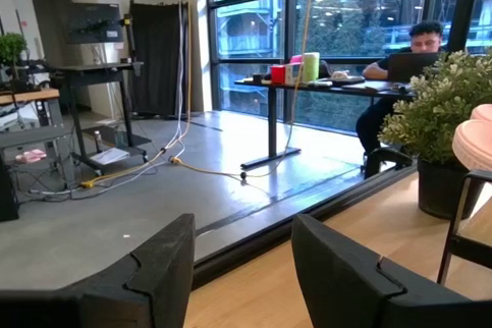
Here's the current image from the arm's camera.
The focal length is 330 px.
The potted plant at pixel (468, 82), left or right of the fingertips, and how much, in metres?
right: 0.294
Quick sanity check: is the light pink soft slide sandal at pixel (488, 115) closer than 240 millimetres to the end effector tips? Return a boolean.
False
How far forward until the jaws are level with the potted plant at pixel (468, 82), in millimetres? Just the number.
313
